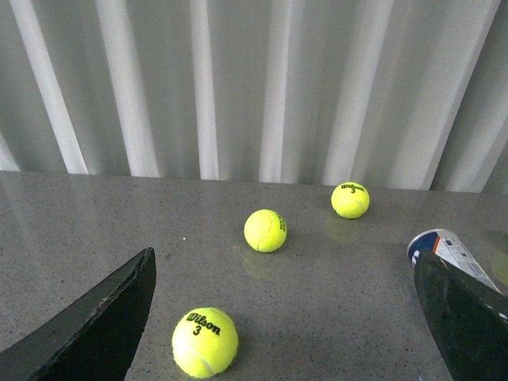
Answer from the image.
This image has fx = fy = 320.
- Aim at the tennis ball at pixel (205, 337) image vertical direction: down
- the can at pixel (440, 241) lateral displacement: 24.2 cm to the right
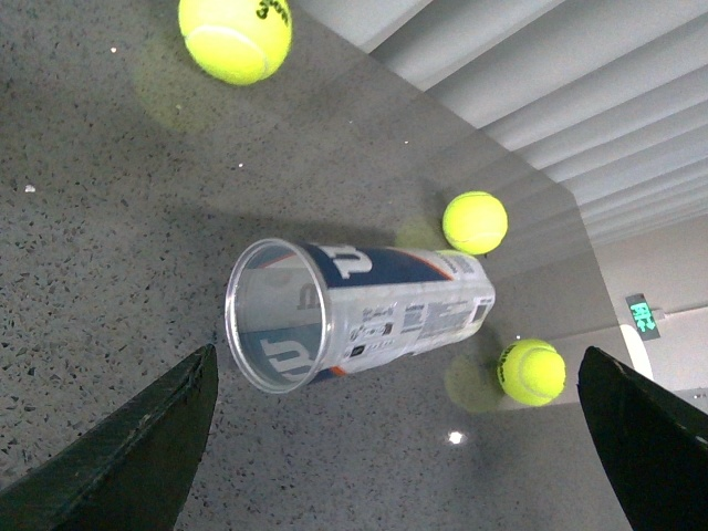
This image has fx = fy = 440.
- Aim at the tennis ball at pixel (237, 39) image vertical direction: up
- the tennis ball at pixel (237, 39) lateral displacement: 7.7 cm to the left
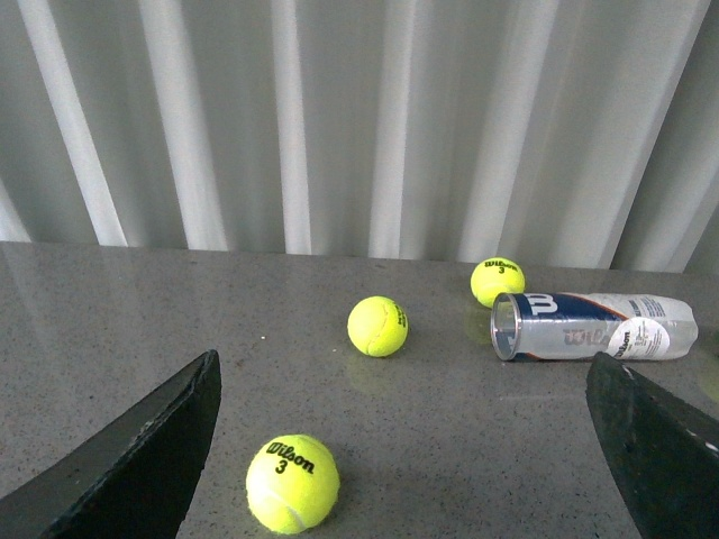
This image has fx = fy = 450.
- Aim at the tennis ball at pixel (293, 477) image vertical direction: down
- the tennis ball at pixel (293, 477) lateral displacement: 5.4 cm to the left
